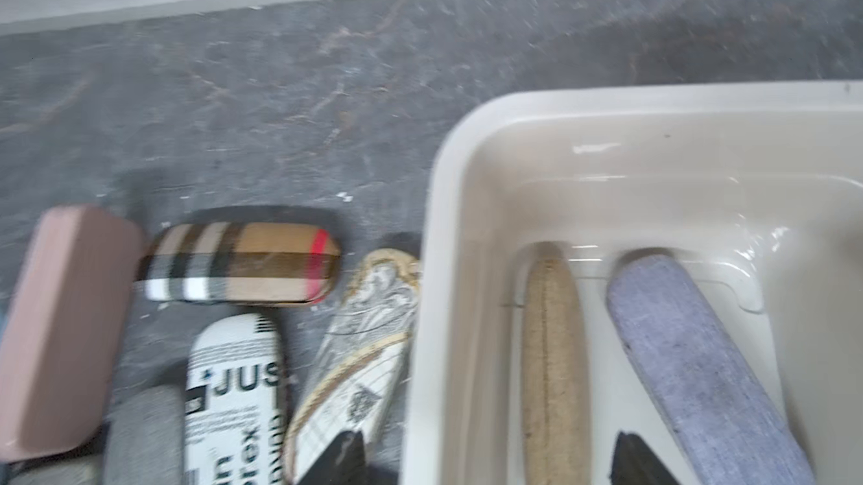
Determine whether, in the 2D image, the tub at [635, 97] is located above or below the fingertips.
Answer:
above
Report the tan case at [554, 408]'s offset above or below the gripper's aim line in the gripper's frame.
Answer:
down by 115mm
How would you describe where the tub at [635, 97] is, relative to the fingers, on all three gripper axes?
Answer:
right by 58mm; up by 44mm; forward by 119mm
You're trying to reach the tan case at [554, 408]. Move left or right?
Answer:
right
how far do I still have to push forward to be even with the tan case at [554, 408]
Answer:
107mm
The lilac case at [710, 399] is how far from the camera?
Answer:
253mm
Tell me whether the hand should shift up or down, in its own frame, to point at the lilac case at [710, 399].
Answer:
down
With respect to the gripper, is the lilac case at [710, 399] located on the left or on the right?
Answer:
right
